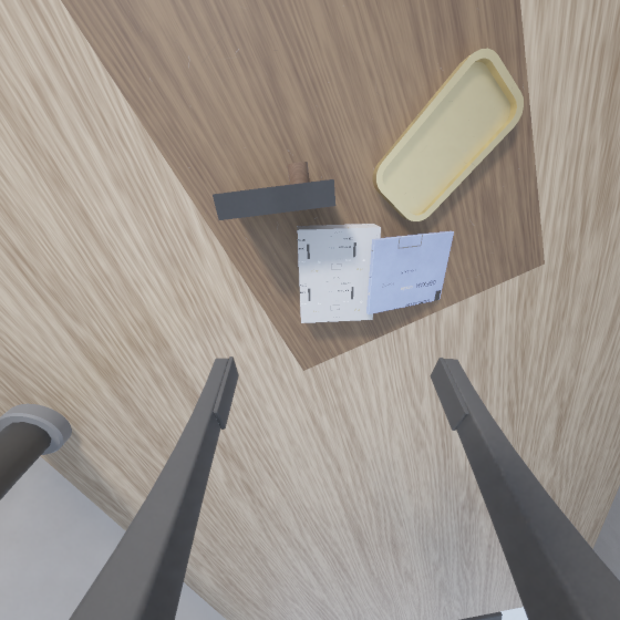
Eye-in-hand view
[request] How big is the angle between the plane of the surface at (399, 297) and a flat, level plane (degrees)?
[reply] 17 deg
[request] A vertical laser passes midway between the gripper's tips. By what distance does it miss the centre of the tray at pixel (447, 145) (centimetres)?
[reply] 17.6 centimetres
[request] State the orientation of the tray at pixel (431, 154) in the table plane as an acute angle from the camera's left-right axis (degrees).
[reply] 50 deg
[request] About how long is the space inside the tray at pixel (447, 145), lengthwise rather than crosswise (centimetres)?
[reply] 13.4 centimetres
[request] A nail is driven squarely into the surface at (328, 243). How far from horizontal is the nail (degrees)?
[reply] 90 deg
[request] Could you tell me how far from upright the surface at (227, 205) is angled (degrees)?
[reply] 90 deg
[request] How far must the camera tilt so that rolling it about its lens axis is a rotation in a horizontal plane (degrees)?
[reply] 26 deg
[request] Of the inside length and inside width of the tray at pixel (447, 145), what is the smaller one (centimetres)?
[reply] 6.7 centimetres
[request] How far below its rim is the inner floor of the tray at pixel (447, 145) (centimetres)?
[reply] 0.8 centimetres
